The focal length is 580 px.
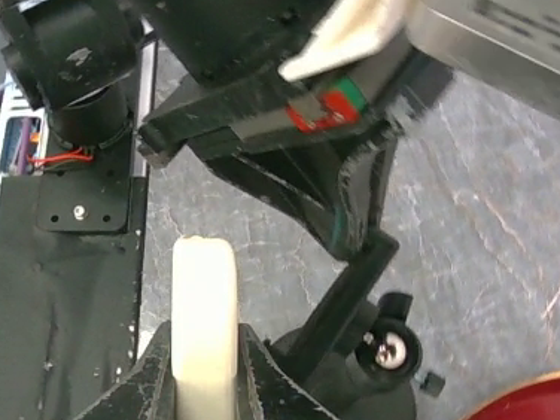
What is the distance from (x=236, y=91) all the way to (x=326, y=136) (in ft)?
0.083

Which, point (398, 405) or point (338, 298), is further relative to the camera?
point (398, 405)

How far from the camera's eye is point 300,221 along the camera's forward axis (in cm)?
24.0

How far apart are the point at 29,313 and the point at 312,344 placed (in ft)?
0.854

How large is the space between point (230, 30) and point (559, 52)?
0.079 metres

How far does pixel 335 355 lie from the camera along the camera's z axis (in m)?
0.255

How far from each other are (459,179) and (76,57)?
303mm

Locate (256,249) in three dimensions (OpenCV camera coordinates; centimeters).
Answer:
(-1.8, 3.0, 44.1)

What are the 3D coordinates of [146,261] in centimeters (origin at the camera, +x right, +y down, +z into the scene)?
(-10.1, 3.9, 43.0)

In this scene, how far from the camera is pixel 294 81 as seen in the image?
0.438 feet

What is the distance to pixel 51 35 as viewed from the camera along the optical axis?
1.118 ft

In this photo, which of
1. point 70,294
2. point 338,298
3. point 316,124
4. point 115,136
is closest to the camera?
point 316,124

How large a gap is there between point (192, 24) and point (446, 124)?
0.385 metres

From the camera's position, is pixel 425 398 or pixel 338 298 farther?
pixel 425 398

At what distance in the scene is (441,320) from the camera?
0.426m

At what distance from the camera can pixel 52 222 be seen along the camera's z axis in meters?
0.431

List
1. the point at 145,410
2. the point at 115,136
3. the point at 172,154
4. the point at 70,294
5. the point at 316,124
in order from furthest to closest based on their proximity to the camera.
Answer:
the point at 115,136, the point at 70,294, the point at 172,154, the point at 316,124, the point at 145,410

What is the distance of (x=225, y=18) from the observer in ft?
0.494

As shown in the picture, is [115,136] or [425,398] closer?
[425,398]

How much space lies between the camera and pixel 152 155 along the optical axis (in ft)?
0.638

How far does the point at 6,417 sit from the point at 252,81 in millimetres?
336

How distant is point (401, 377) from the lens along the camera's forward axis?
0.238 m

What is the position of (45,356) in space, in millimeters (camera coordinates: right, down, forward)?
(-165, 103, 389)
